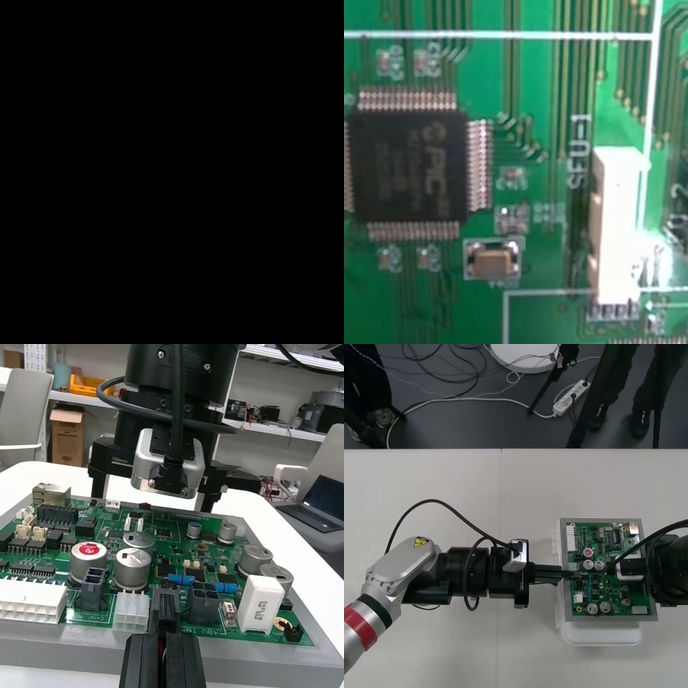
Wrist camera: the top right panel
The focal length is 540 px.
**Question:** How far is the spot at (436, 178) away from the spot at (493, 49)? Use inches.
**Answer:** about 0.5 inches

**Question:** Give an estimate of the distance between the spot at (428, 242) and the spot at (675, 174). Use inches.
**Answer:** about 0.9 inches

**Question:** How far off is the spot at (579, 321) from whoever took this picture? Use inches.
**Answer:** about 2.0 inches

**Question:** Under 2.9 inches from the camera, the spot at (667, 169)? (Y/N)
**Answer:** Y

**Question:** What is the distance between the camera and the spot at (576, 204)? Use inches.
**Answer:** about 1.9 inches

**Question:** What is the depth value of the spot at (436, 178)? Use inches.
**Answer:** about 1.8 inches

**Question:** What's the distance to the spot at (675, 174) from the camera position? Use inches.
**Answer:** about 1.8 inches

